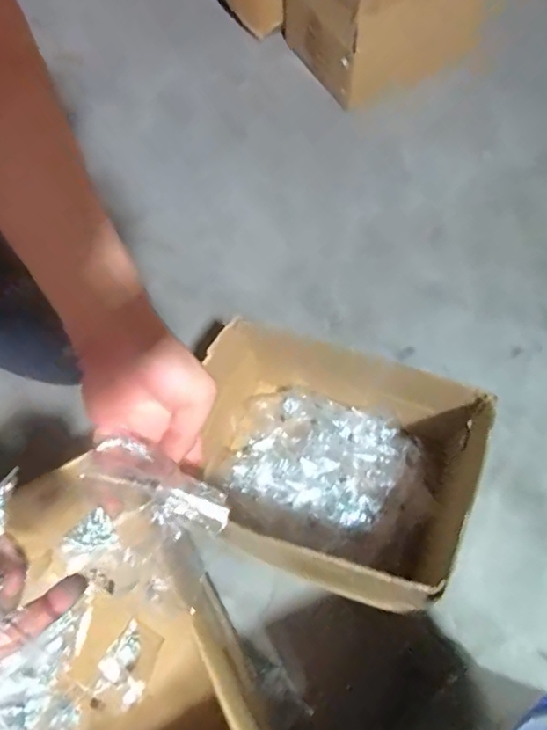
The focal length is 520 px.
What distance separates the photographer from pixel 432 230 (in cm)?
97.7

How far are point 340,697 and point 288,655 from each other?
0.079 m

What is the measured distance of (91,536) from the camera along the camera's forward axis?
0.305 m

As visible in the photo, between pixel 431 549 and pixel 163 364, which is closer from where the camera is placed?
pixel 163 364

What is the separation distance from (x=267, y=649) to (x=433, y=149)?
92.5 centimetres

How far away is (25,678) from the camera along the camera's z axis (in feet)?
2.131

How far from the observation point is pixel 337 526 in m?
0.693

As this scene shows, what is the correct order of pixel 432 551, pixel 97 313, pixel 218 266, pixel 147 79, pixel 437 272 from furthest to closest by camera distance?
pixel 147 79, pixel 218 266, pixel 437 272, pixel 432 551, pixel 97 313

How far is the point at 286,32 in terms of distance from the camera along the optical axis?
42.95 inches

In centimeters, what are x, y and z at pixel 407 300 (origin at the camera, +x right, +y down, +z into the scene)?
(24.0, -11.6, 93.6)

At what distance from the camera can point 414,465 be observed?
718 mm

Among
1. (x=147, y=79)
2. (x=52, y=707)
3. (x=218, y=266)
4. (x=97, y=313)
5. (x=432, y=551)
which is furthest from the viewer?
(x=147, y=79)

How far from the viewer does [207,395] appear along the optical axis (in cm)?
35.8

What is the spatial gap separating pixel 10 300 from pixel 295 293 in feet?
1.831

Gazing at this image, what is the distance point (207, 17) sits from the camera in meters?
1.245

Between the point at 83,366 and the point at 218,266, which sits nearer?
the point at 83,366

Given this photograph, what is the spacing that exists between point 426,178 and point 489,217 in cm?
14.9

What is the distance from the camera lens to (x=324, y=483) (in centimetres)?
69.9

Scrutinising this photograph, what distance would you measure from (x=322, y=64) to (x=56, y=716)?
1.143 metres

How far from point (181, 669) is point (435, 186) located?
0.913m

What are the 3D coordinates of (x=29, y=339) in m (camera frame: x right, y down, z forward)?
(-0.280, -0.029, 0.607)

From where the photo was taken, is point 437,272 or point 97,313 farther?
point 437,272

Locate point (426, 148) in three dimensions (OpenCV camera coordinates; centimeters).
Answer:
(30.4, -43.0, 103.8)
